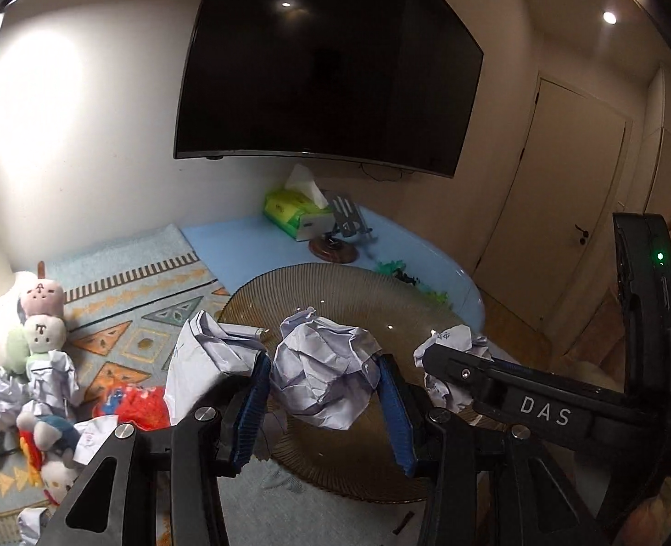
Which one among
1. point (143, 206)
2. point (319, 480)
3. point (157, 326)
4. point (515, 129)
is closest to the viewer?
point (319, 480)

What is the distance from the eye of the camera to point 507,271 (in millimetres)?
2092

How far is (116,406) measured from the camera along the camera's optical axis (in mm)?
159

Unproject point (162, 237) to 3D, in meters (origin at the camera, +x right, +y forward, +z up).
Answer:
(-0.292, 0.415, 0.064)

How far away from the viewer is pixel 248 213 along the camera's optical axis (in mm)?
562

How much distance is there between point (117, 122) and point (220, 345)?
41.6 centimetres

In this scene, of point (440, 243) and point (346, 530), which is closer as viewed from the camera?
point (346, 530)

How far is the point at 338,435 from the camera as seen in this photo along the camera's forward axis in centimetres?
21.5

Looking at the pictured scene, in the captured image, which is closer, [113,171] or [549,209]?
[113,171]

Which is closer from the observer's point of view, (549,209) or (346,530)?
(346,530)

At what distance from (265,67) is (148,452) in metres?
0.43

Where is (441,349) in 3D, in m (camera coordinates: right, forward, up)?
(0.061, 0.150, -0.043)

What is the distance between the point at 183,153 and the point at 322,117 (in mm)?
245

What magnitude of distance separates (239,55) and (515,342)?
222.5 centimetres

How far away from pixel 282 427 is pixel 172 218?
1.492 feet

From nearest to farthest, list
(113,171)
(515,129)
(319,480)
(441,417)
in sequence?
1. (441,417)
2. (319,480)
3. (113,171)
4. (515,129)

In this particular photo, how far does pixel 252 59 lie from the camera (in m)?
0.29

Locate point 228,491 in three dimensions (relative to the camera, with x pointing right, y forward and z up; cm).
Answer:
(-7.8, 15.3, -16.2)

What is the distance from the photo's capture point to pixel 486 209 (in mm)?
1797

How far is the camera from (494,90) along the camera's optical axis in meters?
1.01

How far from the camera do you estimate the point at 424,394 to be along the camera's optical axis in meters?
0.09

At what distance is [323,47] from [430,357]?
0.47m

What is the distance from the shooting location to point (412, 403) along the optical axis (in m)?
0.08
